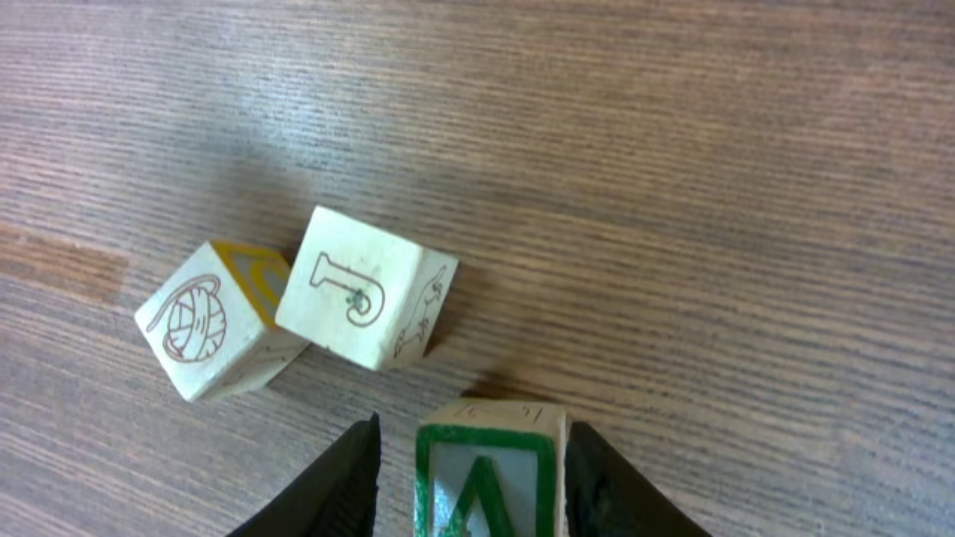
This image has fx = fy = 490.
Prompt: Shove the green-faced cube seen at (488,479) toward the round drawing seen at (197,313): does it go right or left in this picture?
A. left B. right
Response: A

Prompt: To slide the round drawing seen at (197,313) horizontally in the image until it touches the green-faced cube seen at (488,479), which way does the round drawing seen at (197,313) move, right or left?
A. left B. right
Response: B

